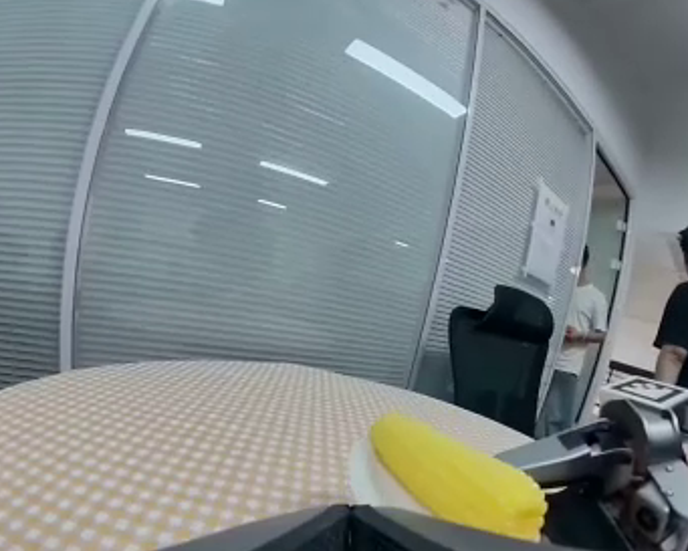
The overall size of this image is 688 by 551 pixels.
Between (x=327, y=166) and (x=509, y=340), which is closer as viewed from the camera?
(x=327, y=166)

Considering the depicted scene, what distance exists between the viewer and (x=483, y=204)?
1.15m

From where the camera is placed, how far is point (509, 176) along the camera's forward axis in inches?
47.99

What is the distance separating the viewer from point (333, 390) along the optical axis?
1.948ft

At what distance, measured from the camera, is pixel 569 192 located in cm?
145.9

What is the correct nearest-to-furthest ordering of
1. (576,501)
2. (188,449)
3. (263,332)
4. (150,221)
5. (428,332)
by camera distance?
1. (576,501)
2. (188,449)
3. (150,221)
4. (263,332)
5. (428,332)

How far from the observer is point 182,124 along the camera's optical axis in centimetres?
70.1

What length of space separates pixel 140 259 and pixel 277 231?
349mm

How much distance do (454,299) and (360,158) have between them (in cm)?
59.1

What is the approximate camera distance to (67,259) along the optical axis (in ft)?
1.91

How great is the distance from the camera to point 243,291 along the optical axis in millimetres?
778

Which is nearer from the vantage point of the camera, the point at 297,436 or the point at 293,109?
the point at 297,436

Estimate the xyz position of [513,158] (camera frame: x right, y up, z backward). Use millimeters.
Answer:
(704, 524, -1229)

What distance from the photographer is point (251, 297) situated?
2.583 ft

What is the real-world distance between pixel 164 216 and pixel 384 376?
0.81 m

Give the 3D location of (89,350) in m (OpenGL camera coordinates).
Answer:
(-0.623, -0.146, -0.601)

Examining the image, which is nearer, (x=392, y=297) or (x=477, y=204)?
(x=392, y=297)

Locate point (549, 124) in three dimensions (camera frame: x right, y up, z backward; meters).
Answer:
(0.997, 0.803, -1.364)

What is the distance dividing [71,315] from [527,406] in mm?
1451

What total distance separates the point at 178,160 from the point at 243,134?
174 mm

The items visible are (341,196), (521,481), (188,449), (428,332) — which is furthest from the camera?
(428,332)

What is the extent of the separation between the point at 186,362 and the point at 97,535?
1.576 feet

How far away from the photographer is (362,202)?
0.93 meters
